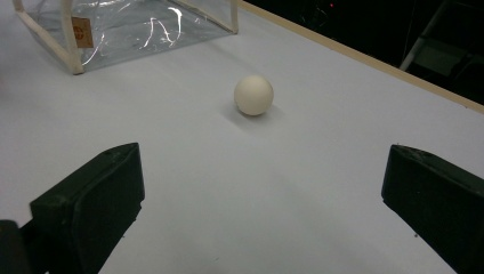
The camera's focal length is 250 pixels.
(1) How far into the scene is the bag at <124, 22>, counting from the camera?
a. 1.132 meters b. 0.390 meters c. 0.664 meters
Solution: b
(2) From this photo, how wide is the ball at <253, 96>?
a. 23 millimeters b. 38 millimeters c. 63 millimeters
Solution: b
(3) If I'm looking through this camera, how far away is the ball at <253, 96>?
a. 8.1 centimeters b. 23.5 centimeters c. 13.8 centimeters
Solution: b
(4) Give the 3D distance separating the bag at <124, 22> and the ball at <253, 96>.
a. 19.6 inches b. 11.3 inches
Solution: b
